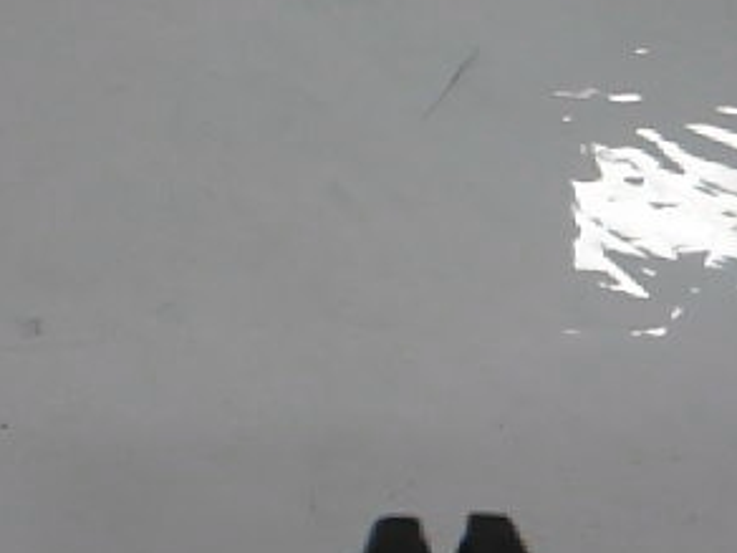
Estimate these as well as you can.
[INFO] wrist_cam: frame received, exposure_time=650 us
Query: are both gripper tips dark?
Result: Yes, both tips at the bottom edge look black.
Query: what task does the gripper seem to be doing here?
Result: Unclear, nothing being handled
Query: How far away from the viewer does the thin dark scratch near [453, 82] sit, in cm?
Result: 23.5
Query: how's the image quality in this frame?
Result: It's soft and low in detail, with a blown-out white glare patch on the right.
Query: Say whether the spot at [64, 89] is located less than 30 centimeters from the camera that shot this.
Result: Yes
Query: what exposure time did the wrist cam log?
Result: 650 us
Query: How far off is the spot at [624, 13] from the spot at [253, 142], in cm?
Result: 7.5
